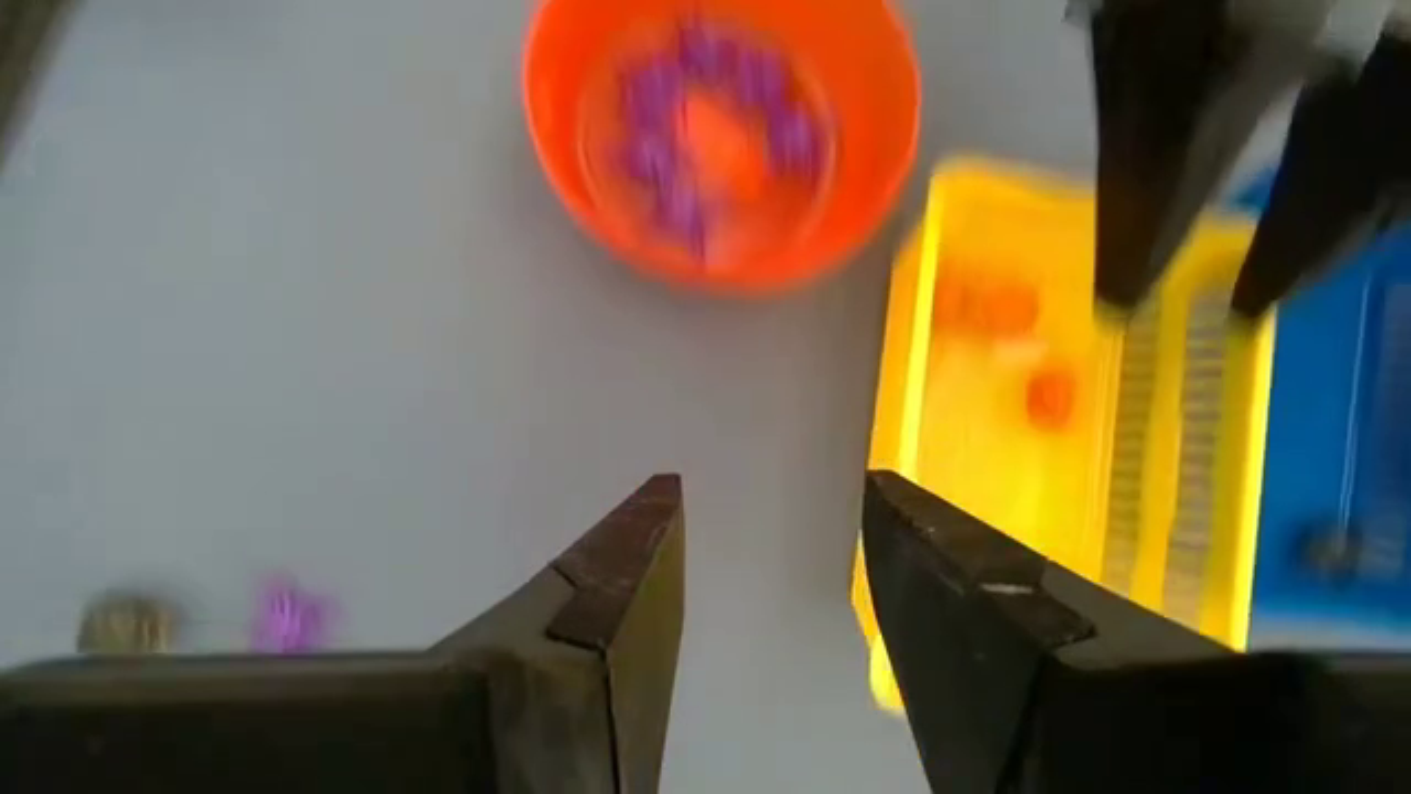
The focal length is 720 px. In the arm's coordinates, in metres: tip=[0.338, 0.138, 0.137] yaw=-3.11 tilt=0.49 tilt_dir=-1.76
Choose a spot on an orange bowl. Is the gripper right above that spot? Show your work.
Orange bowl: at (722, 133)
Spot straight below the gripper: (686, 499)
Offset right in the picture ≈ 0.011 m
Offset up in the picture ≈ 0.126 m
Picture right, in the arm's axes = (cos(yaw), sin(yaw)) = (cos(-3.11), sin(-3.11)) = (-1.000, -0.032)
Picture up, in the arm's axes = (-sin(yaw), cos(yaw)) = (0.032, -1.000)
Move = offset right · picture right + offset up · picture up = 0.011 · (-1.000, -0.032) + 0.126 · (0.032, -1.000) = (-0.007, -0.126) m
Goal = tip + move = (0.338, 0.138) + (-0.007, -0.126) = (0.331, 0.012) m
Length of the move = √((-0.007)² + (-0.126)²) = 0.126 m
Lined up (within 0.02 m)? 0.126 ≥ 0.02, so no
